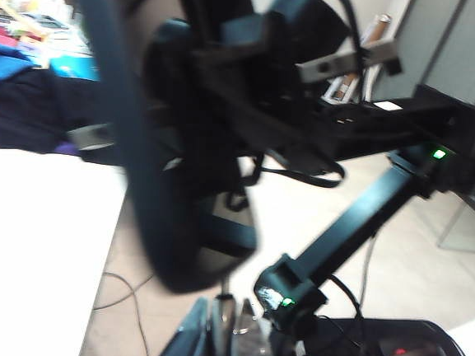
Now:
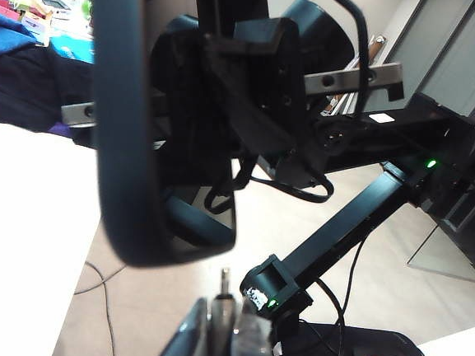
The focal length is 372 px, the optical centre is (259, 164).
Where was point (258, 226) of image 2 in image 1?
[280, 222]
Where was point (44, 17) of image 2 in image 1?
[41, 40]
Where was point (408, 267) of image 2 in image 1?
[440, 249]
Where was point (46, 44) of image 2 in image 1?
[44, 66]
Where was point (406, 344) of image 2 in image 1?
[434, 331]
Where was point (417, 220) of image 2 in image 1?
[444, 200]
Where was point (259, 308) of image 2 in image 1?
[275, 307]
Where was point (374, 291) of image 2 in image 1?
[405, 277]
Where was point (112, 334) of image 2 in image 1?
[144, 344]
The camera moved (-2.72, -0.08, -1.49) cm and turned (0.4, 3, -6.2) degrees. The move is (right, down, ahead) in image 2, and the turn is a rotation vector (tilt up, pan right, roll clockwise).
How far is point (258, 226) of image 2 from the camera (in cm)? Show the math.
Match in image 1: (280, 222)
Lens distortion: small
Corrected for the turn = (280, 222) rotated by (-0.4, -3, 6.2) degrees = (254, 225)
Disparity in x = 254 - 258 = -4 px, too small to triangulate
Depth by eye ≈ 238.5 cm
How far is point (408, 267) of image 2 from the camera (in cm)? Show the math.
Match in image 1: (440, 249)
Lens distortion: small
Corrected for the turn = (440, 249) rotated by (-0.4, -3, 6.2) degrees = (407, 267)
Disparity in x = 407 - 408 = -1 px, too small to triangulate
Depth by eye ≈ 281.1 cm
